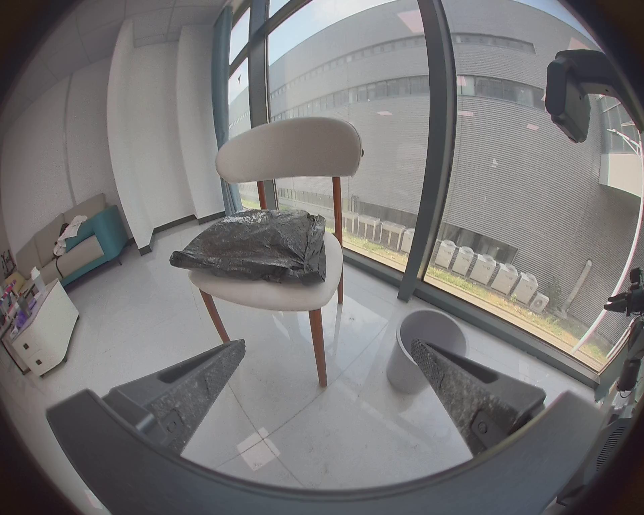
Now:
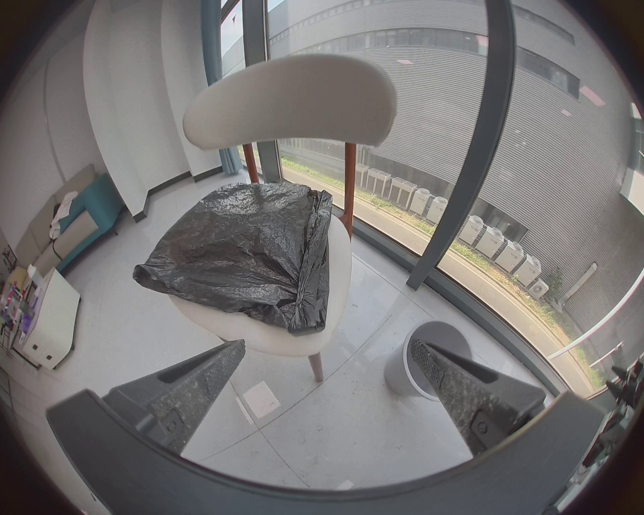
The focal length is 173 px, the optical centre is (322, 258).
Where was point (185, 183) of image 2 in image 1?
[189, 225]
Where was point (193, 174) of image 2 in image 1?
[198, 217]
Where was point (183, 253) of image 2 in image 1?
[213, 247]
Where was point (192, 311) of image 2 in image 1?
[218, 286]
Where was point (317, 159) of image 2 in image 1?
[311, 202]
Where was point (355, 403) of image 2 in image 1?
[361, 406]
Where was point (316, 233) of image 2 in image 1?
[314, 236]
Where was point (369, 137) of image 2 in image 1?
[346, 170]
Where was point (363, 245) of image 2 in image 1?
[355, 271]
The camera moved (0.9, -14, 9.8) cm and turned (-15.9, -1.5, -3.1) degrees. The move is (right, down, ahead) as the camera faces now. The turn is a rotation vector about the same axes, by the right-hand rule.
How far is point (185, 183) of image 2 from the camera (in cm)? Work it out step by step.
Match in image 1: (189, 225)
Lens distortion: too large to triangulate
Depth ≈ 178.8 cm
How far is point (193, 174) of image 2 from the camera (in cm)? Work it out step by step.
Match in image 1: (198, 217)
Lens distortion: too large to triangulate
Depth ≈ 169.0 cm
